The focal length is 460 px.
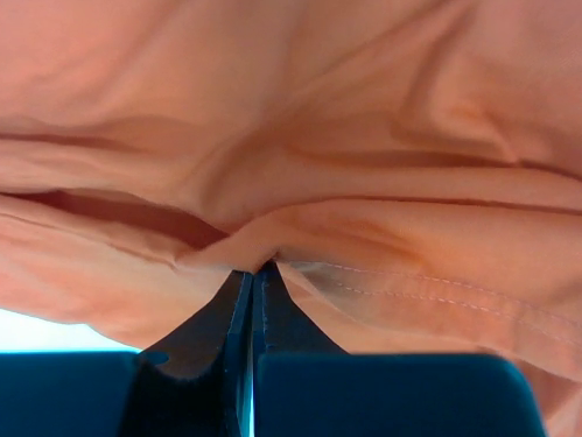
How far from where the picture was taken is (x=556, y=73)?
0.452ft

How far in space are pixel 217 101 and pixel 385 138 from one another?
0.064 meters

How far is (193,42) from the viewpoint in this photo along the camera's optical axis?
0.543ft

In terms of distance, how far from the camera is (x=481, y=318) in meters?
0.176

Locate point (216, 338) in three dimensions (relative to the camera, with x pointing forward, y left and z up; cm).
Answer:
(8.4, 1.4, -2.2)

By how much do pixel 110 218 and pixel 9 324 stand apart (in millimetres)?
162

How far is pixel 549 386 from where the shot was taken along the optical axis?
18.8cm

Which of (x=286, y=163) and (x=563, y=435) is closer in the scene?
(x=286, y=163)

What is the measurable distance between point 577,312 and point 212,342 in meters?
0.146

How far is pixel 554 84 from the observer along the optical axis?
0.140m

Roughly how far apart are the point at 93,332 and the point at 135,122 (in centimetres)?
15.6

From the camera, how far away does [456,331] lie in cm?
17.9

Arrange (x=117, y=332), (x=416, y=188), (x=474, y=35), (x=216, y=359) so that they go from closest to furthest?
(x=216, y=359), (x=474, y=35), (x=416, y=188), (x=117, y=332)

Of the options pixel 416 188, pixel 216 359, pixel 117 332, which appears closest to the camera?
pixel 216 359

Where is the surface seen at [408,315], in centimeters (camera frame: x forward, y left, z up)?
(17.9, -4.5, -3.7)

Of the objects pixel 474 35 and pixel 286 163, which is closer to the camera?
pixel 474 35

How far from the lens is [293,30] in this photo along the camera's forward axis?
15.3 cm

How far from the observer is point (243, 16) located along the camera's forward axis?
15.7 cm

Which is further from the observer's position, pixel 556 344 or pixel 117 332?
pixel 117 332

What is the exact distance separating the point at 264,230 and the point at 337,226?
0.092 feet

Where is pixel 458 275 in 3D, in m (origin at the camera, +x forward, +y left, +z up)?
(0.173, -0.062, -0.021)

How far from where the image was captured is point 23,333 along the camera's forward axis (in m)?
0.311

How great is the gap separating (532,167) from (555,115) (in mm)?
19
